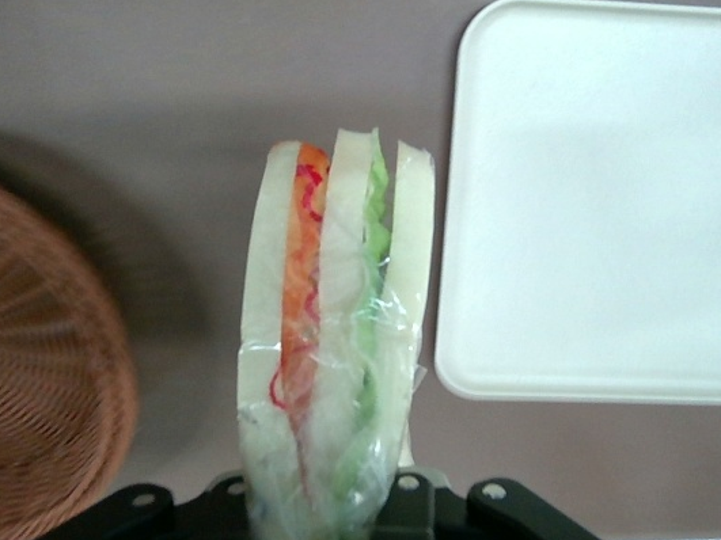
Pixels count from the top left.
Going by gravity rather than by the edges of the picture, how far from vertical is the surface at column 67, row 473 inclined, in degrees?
36
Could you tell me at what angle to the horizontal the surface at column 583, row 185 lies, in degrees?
0
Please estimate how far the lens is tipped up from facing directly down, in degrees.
22
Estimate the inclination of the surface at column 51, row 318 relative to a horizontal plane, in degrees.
4
